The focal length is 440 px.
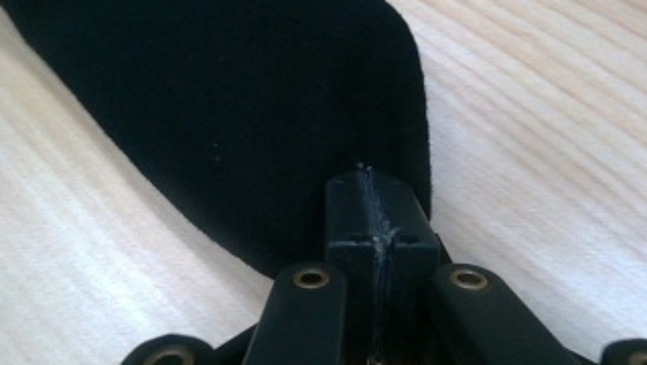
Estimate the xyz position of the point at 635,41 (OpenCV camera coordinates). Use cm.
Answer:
(9.1, -4.1, 12.9)

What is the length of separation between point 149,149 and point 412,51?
0.071 metres

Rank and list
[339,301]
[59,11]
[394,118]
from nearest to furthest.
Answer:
[339,301]
[394,118]
[59,11]

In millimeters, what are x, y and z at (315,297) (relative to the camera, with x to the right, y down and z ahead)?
(-1, 18, 68)

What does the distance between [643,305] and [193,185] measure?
10.9 cm

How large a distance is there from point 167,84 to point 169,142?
1.8 centimetres

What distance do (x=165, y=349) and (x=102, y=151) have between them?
78 mm

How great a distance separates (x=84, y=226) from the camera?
118 mm

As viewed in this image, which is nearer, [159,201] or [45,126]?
[159,201]

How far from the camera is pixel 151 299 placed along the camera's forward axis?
0.362 feet

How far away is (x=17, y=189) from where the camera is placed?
0.123 m

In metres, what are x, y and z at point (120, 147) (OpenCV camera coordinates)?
(-0.050, -0.009, 0.109)

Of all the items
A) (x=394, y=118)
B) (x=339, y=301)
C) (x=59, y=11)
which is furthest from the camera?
(x=59, y=11)

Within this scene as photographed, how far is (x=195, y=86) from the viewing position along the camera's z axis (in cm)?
11.4

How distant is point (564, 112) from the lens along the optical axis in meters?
0.122

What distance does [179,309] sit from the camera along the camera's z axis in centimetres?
10.9

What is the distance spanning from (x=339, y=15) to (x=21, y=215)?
10.2 centimetres

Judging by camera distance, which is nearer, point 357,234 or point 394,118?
point 357,234

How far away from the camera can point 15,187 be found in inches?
4.83

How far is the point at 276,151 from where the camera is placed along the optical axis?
104 millimetres

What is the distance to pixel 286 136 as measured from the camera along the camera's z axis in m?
0.105

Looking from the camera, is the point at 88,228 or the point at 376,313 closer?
the point at 376,313
